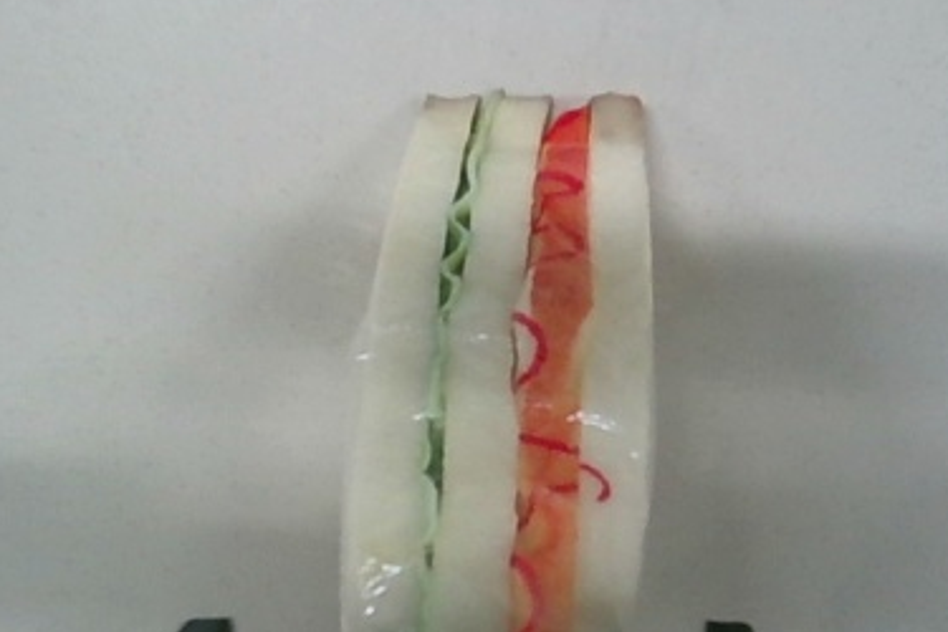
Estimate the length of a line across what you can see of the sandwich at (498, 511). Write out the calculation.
Actual size ≈ 4.6 cm
Edge pixels: (345, 508), (648, 515)
Apparent size = sqrt((648 - 345)^2 + (515 - 508)^2) = 303 px
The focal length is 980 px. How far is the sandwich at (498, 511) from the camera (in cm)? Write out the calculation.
Depth = focal length * actual size / apparent size = 980 * 4.6 / 303 = 14.9 cm
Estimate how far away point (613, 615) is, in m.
0.145
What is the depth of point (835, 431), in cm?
23.1
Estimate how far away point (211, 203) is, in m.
0.212
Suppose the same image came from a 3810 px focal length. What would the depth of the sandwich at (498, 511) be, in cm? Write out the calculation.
Depth = focal length * actual size / apparent size = 3810 * 4.6 / 303 = 57.8 cm
